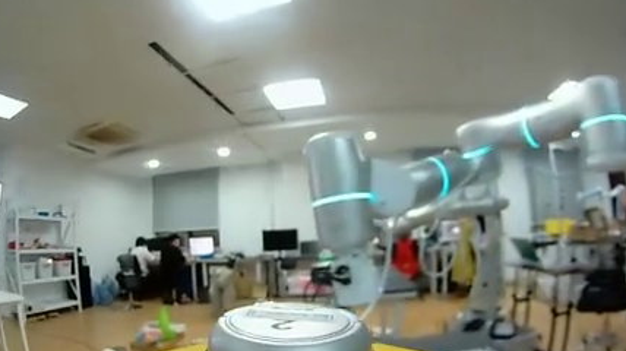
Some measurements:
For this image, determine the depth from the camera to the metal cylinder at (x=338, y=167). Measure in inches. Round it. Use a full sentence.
The distance between the lens and the metal cylinder at (x=338, y=167) is 19 inches.
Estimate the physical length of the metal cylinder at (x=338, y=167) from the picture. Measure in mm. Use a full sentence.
The actual length of the metal cylinder at (x=338, y=167) is close to 189 millimeters.
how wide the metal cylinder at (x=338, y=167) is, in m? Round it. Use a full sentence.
The true width of the metal cylinder at (x=338, y=167) is 0.09 meters.
